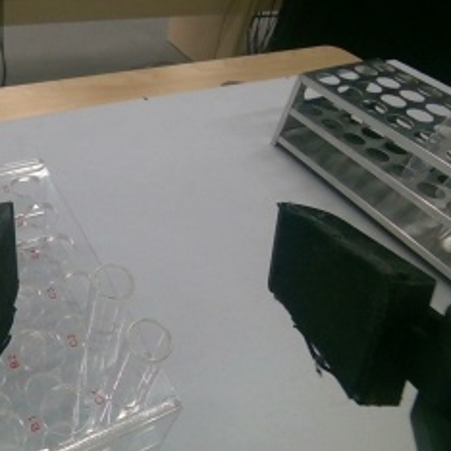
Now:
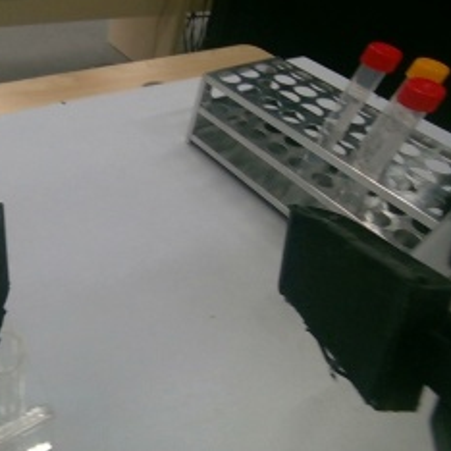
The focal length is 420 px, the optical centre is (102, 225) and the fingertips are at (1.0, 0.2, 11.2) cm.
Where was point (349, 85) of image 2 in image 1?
out of view
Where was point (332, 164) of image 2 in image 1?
[445, 173]
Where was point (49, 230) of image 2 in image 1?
[139, 225]
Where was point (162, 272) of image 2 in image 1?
[252, 275]
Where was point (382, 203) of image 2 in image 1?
out of view
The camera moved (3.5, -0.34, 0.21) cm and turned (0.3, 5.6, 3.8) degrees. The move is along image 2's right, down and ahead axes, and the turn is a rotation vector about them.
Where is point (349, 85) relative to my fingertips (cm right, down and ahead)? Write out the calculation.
Match in image 1: out of view, so can't triangulate
Depth by eye ≈ 29.6 cm
Right of the camera ≈ 17.7 cm
Down from the camera ≈ -10.0 cm
Offset = (right, down, depth) - fingertips = (17.7, -10.0, 29.6) - (1.0, 0.2, 11.2) = (16.7, -10.2, 18.4) cm
Between the fingers? no
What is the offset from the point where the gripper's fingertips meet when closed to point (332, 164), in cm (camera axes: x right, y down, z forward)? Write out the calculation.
Match in image 1: (445, 173)
Lens distortion: small
With the camera's turn undone = (445, 173) rotated by (-0.3, -5.6, -3.8) degrees = (378, 159)
Shift in x = 378 - 332 = 46 px
Pixels from centre = 378 - 102 = 276 px
Depth = (focal length * move right - pixels from centre * move ahead) / shift = (420 * 3.5 - 276 * 0.21) / 46 = (1470 - 57.96) / 46 = 1412.04 / 46 = 30.7 cm
Right of the camera ≈ 17.0 cm
Down from the camera ≈ -4.5 cm
Offset = (right, down, depth) - fingertips = (17.0, -4.5, 30.7) - (1.0, 0.2, 11.2) = (16.0, -4.7, 19.5) cm
Between the fingers? no
